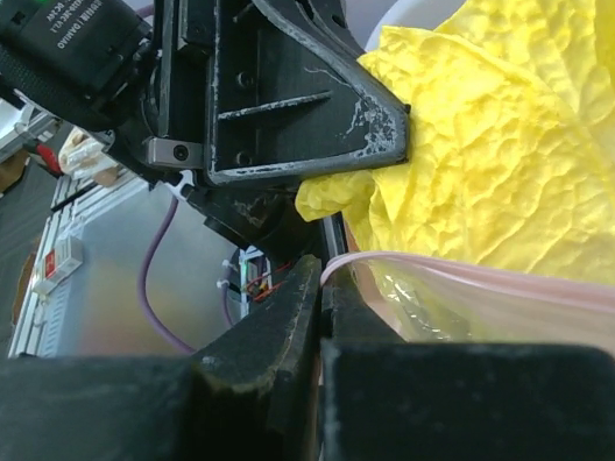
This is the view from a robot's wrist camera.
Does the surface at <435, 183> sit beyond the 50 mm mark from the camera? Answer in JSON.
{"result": true}
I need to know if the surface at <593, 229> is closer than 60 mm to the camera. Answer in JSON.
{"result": false}
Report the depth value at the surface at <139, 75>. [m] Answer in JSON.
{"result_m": 0.246}
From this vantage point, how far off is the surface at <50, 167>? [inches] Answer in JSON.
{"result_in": 39.3}
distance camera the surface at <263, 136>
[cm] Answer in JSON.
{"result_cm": 17.7}
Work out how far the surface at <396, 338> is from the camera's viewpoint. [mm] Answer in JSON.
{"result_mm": 87}
